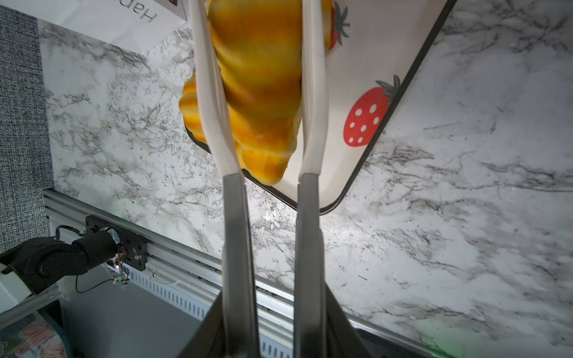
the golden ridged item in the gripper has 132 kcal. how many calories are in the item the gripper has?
132 kcal
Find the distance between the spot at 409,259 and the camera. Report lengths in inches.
9.3 in
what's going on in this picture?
a two-fingered gripper is holding a golden, ridged, croissant-like thing above a fruit-patterned tray on a marble-look table.
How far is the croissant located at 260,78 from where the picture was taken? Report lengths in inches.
4.1 in
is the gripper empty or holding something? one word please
holding
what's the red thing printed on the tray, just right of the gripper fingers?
a strawberry
